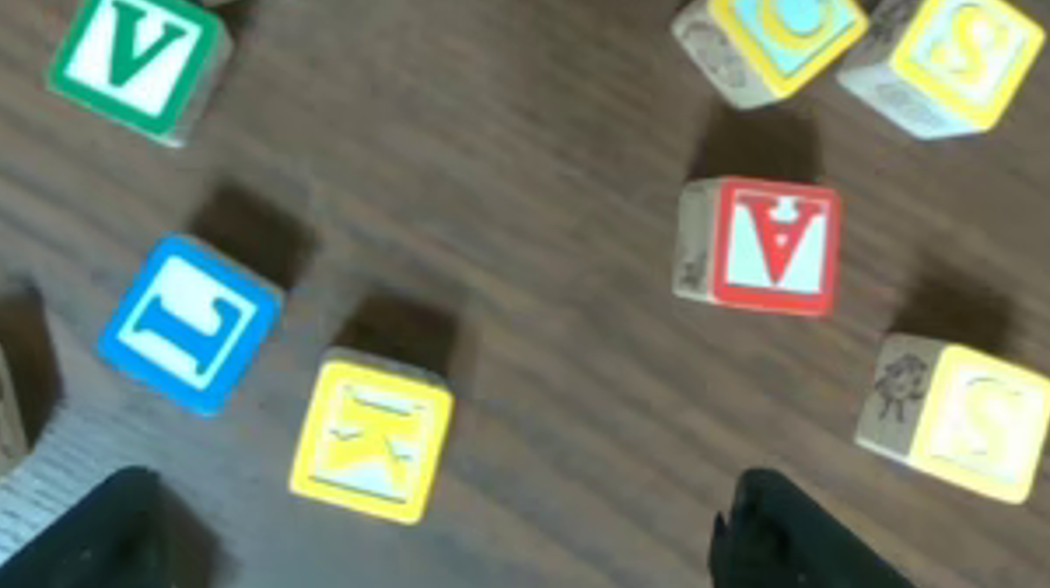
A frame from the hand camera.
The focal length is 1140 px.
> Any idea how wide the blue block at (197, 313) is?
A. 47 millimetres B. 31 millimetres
B
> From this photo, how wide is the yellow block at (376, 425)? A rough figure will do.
31 millimetres
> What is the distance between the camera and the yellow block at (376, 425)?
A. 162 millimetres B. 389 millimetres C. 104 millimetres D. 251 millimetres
D
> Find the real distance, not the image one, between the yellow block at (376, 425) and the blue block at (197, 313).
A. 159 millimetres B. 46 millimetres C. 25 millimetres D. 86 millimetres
B
